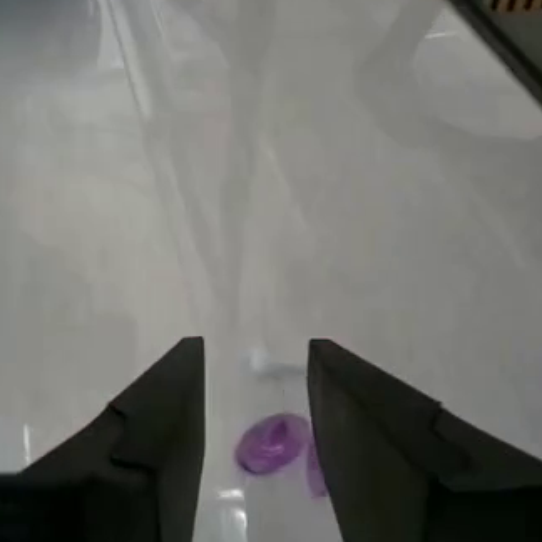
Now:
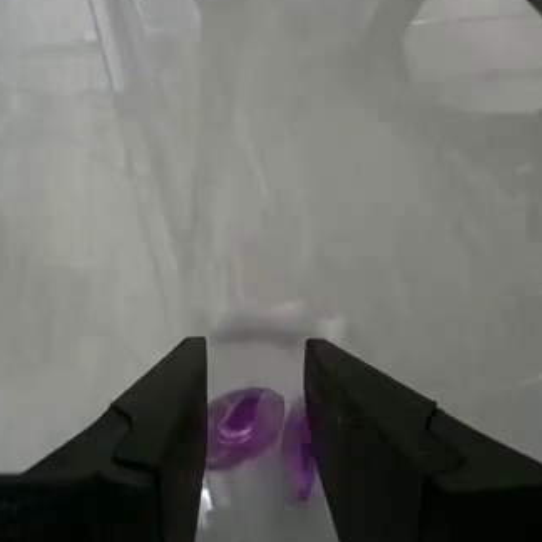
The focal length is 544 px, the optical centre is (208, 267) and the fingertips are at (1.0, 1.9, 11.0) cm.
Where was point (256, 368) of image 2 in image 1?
[288, 397]
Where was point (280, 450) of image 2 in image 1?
[306, 462]
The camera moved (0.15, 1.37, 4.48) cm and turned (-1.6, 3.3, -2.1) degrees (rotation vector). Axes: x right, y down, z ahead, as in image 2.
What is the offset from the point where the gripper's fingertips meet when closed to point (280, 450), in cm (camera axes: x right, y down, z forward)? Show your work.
Match in image 1: (306, 462)
Lens distortion: small
Corrected for the turn = (306, 462) rotated by (1.6, -3.3, 2.1) degrees = (266, 446)
Shift in x = 266 − 280 = -14 px
Pixels from centre = 266 − 208 = 58 px
Depth = (focal length × move right − pixels from centre × move ahead) / shift = (544 × 0.15 − 58 × 4.48) / (-14) = (81.6 − 259.84) / (-14) = -178.24 / (-14) = 12.7 cm
Right of the camera = (x − centre x) × depth / focal length = (280 − 208) × 12.7 / 544 = 1.7 cm
Down from the camera = (y − centre y) × depth / focal length = (450 − 267) × 12.7 / 544 = 4.3 cm
From the fingertips = (right, down, depth) − fingertips = (1.7, 4.3, 12.7) − (1.0, 1.9, 11.0) = (0.7, 2.4, 1.7) cm
Between the fingers? no
